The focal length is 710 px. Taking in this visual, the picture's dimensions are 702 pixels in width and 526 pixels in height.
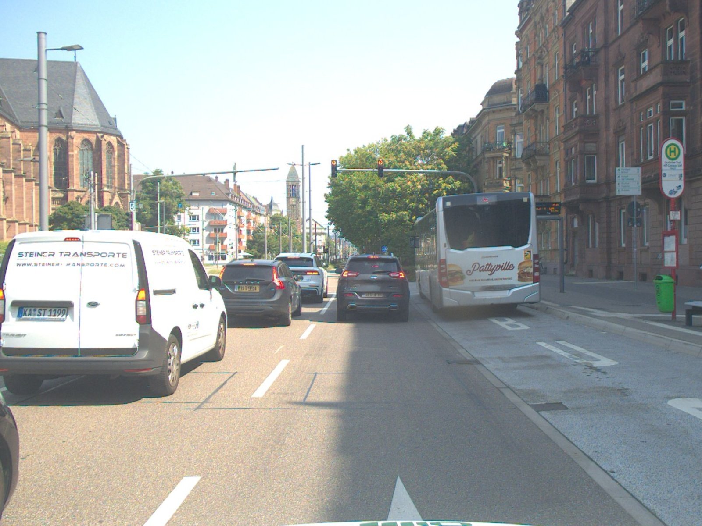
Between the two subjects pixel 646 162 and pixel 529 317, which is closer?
pixel 529 317

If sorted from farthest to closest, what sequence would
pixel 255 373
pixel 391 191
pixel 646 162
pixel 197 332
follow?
pixel 391 191 > pixel 646 162 > pixel 255 373 > pixel 197 332

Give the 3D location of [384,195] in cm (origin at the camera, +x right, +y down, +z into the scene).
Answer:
(363, -698, 7628)

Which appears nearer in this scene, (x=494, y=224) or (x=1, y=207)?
(x=494, y=224)

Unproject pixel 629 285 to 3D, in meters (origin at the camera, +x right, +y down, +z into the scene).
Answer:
(11.77, 0.90, 29.53)

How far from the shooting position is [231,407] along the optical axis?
24.5ft

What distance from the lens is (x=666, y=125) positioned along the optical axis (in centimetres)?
2792

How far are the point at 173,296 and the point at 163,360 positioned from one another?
32.2 inches

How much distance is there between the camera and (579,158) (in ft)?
128

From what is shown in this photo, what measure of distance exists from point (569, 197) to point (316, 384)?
3492 cm

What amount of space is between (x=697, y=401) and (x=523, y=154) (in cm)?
5197

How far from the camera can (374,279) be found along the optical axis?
17210mm

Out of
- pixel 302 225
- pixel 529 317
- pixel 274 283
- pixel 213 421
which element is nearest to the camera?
pixel 213 421

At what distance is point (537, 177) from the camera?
53280 mm

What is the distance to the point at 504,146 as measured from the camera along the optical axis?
71.9 meters

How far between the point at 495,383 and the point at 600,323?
6.43m

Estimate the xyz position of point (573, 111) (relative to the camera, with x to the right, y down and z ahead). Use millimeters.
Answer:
(14274, -9316, 44935)

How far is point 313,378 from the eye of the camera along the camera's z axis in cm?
936

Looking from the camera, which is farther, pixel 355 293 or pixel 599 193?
pixel 599 193

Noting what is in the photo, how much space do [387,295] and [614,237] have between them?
78.7 feet

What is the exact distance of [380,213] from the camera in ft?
256

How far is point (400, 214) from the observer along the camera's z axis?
72.3 m

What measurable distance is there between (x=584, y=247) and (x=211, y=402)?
37233mm
